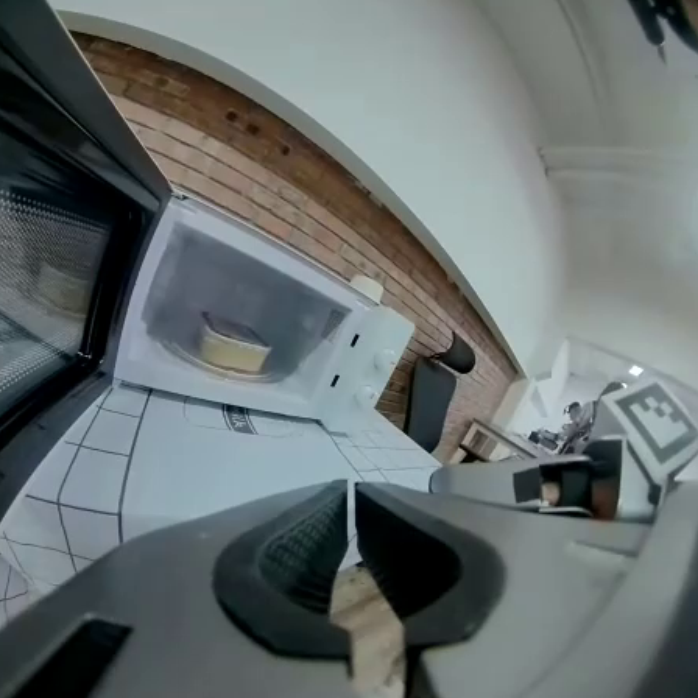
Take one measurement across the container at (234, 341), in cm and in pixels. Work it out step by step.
True span ≈ 11.1 cm
Edges: (201, 335), (265, 359)
Span in the image = √((265 - 201)² + (359 - 335)²) = 68 px
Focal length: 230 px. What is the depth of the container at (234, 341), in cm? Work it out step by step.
Distance = focal length × true span / span in the image = 230 × 11.1 / 68 = 37.5 cm
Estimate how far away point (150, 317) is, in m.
0.34
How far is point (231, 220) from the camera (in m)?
0.24
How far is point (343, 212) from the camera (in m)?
0.74
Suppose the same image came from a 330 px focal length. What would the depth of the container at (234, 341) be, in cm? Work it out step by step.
Distance = focal length × true span / span in the image = 330 × 11.1 / 68 = 53.9 cm
